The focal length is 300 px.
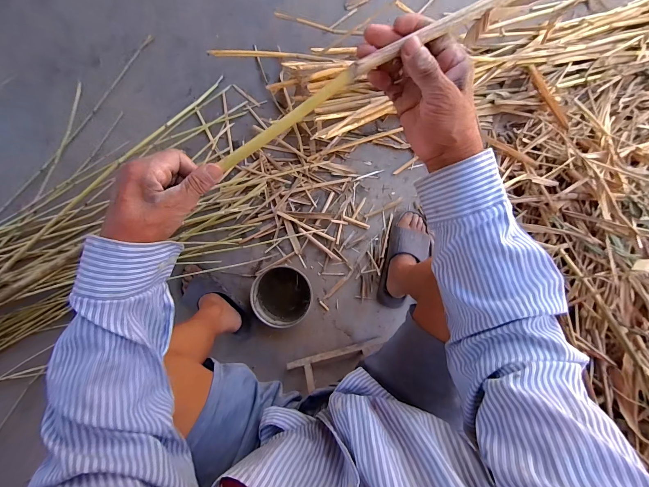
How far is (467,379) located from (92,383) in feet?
1.246

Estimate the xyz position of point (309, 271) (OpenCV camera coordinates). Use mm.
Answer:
(-43, 79, 855)

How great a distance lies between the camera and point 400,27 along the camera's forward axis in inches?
10.88

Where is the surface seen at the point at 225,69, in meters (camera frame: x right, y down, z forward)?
(-0.275, -0.486, 0.831)

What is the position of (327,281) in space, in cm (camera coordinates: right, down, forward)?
(0.9, 10.8, 85.4)

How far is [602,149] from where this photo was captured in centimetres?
81.7

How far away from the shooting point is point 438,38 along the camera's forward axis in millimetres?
283

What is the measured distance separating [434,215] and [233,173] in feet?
2.103

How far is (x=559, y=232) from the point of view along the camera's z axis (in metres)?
0.785

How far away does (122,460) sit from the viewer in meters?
0.276

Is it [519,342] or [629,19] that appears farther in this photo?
[629,19]

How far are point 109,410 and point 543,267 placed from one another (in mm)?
447

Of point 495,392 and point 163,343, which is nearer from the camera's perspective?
point 495,392

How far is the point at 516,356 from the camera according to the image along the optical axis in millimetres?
293

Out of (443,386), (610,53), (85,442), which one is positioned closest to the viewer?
(85,442)

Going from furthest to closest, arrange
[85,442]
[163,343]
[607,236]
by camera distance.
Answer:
[607,236]
[163,343]
[85,442]

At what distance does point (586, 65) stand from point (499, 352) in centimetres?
102.7

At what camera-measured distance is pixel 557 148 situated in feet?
2.682

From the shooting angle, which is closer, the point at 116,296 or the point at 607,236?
the point at 116,296

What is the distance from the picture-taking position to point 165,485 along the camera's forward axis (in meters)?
0.289

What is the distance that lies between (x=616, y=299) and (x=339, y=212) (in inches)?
28.15

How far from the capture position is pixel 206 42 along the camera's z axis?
0.847 m

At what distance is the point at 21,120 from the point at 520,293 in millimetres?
1312
